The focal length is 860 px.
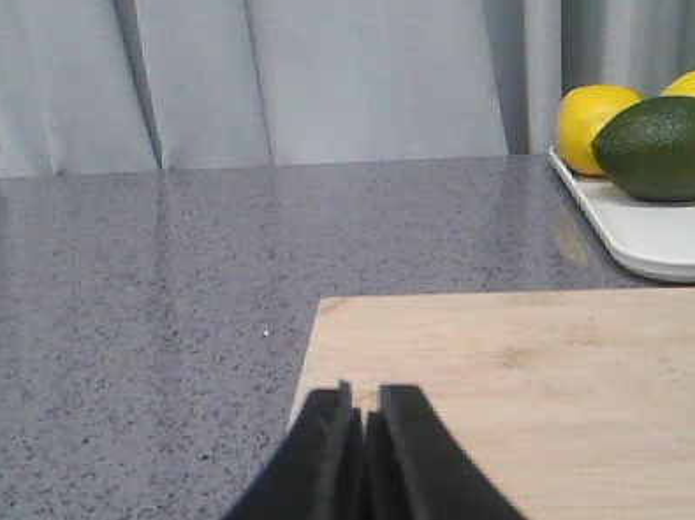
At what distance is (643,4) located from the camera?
67.4 centimetres

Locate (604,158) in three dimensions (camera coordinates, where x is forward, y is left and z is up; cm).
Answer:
(53.3, -16.0, 6.3)

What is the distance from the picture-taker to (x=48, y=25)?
2.166ft

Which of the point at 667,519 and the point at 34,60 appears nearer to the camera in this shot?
the point at 667,519

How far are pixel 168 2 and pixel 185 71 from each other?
0.172ft

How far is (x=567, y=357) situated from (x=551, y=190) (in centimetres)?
27.9

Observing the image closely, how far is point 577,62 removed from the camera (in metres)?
0.699

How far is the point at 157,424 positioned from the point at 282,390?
0.050 meters

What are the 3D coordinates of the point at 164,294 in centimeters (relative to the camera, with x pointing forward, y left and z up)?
(45.6, 9.6, -1.8)

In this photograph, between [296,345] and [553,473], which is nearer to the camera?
[553,473]

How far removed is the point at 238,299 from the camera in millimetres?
444

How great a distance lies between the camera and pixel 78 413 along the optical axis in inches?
13.59

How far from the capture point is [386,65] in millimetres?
672

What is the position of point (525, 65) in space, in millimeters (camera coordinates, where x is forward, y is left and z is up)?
(682, -142, 155)

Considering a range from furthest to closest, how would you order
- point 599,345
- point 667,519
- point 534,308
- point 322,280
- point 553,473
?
point 322,280
point 534,308
point 599,345
point 553,473
point 667,519

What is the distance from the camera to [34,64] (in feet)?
2.210

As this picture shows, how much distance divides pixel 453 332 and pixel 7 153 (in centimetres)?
48.6

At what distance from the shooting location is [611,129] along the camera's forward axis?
53.1cm

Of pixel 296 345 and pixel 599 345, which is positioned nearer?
pixel 599 345

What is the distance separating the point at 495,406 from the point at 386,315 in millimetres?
87

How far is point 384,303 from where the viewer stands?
38.4 cm

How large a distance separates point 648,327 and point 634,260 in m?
0.089

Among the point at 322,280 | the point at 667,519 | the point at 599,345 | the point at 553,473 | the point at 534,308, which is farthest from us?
the point at 322,280
